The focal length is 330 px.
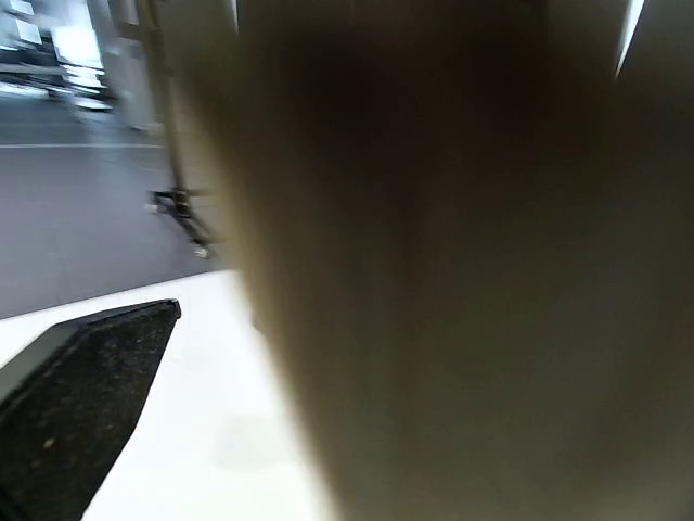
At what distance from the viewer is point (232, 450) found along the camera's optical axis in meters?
0.241

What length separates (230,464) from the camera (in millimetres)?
232

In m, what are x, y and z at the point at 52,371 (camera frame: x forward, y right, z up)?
(0.053, -0.048, -0.014)

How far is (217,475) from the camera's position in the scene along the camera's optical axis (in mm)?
225

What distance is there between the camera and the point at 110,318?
68 mm

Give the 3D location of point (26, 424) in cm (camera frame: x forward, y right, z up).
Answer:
(4.9, -4.9, -2.2)

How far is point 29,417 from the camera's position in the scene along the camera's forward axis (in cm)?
5.0

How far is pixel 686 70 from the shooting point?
0.090 meters

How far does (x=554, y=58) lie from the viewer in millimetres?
89

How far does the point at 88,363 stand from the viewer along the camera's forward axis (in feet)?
0.198

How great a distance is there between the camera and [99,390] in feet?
0.208
